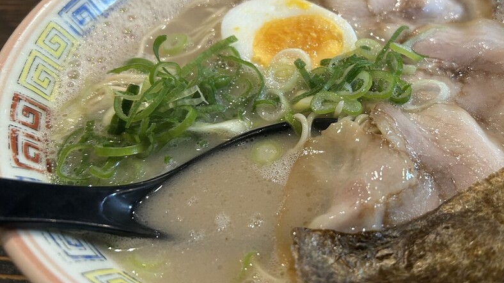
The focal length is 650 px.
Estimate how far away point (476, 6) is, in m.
0.278
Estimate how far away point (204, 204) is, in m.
0.216
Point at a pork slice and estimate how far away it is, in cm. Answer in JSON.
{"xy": [442, 144], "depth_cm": 21.7}
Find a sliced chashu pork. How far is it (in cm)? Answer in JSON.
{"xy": [387, 168], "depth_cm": 20.3}
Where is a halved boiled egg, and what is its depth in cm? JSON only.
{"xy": [287, 29], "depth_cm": 26.5}
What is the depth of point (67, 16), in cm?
25.6
